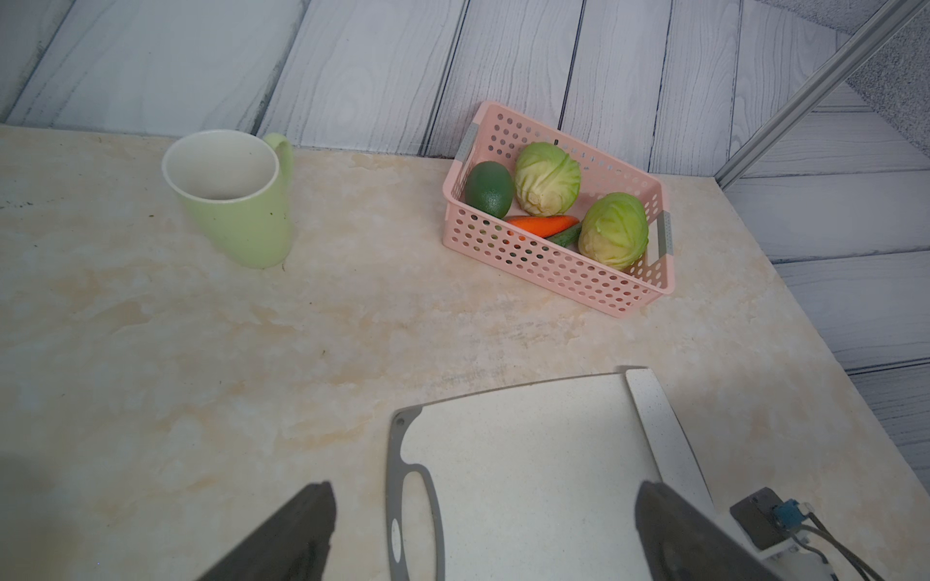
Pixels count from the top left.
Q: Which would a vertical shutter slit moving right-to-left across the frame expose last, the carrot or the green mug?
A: the green mug
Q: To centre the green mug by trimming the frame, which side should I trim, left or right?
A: right
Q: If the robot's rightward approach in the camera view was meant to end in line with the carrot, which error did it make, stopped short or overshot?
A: stopped short
